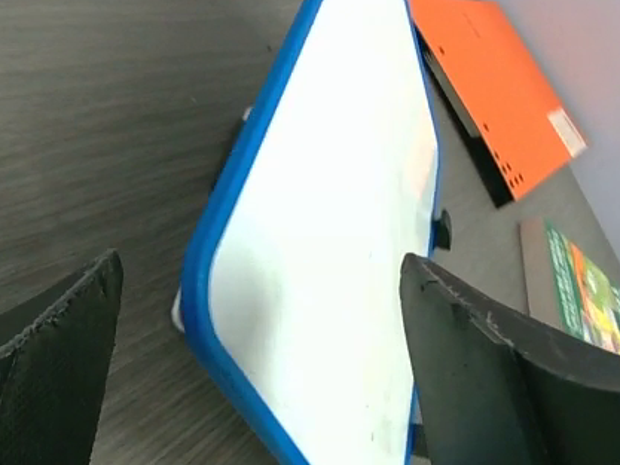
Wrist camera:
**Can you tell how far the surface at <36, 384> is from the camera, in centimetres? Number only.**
9.5

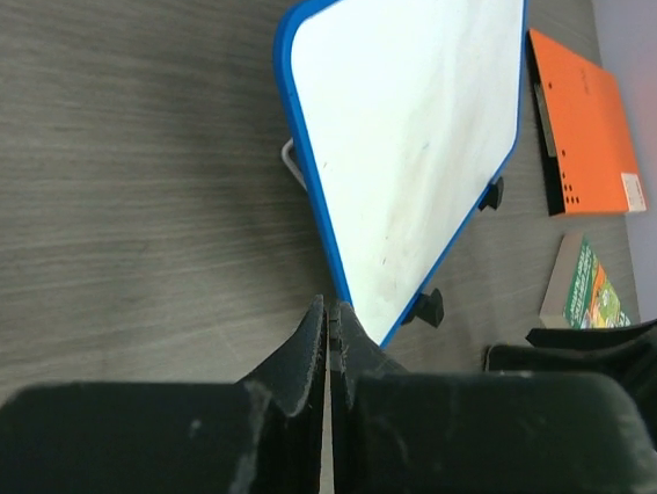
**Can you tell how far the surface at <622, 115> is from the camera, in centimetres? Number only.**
74.0

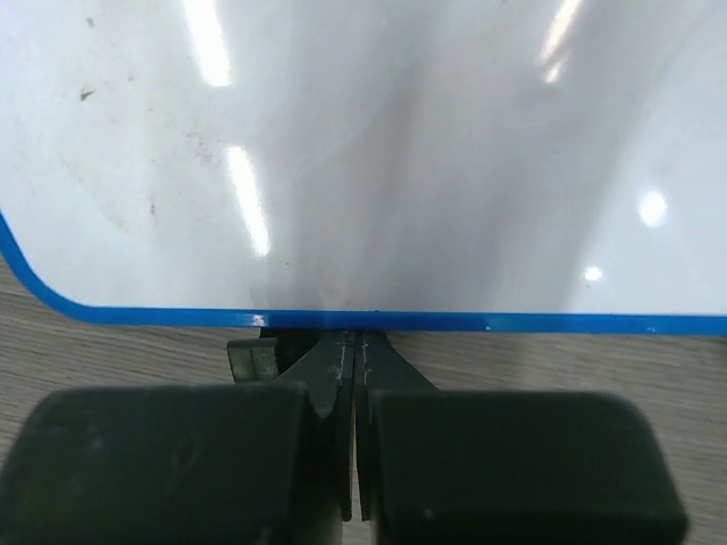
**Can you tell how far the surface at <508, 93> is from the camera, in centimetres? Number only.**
10.8

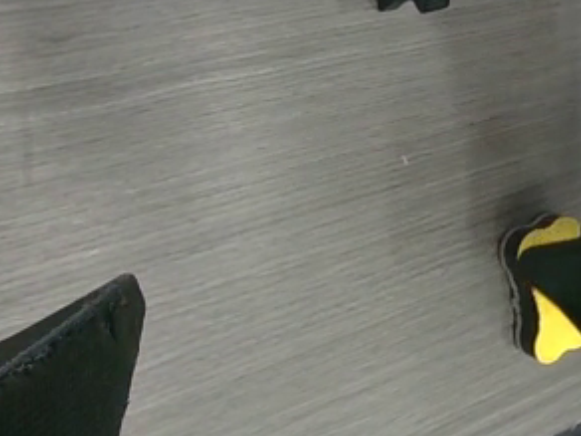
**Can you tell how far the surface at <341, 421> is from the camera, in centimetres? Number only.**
35.8

